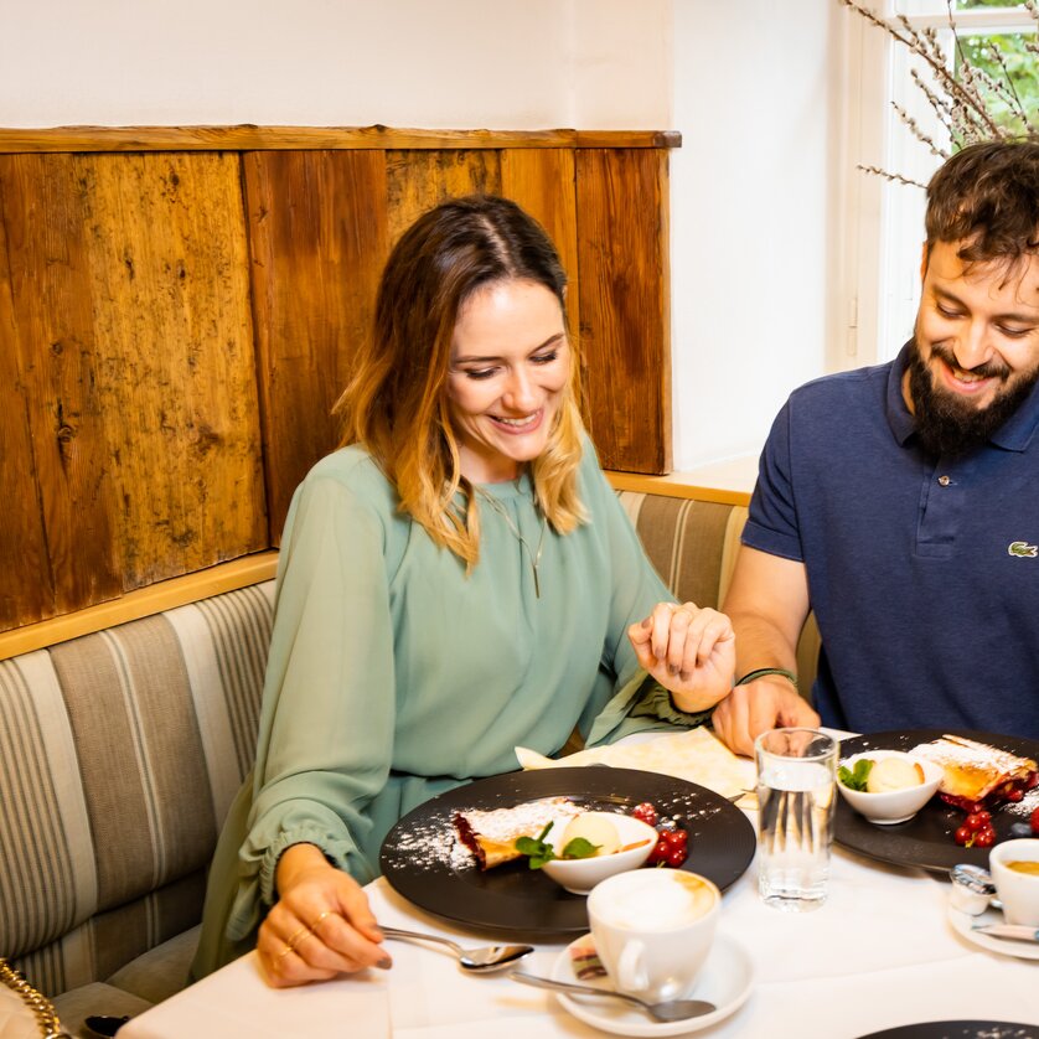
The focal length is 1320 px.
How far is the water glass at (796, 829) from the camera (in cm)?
109.3
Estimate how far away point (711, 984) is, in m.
0.94
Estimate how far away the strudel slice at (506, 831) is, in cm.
118.8
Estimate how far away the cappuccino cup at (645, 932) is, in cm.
92.6
